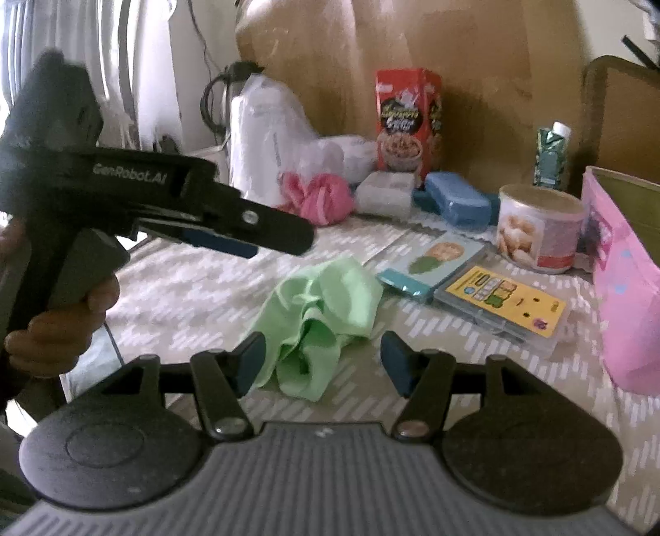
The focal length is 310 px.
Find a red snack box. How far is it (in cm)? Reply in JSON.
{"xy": [408, 99], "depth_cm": 39.0}
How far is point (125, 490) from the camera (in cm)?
3.2
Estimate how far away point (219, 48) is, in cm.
69.9
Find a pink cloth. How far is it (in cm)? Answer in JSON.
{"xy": [324, 201], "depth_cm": 31.4}
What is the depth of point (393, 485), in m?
0.039
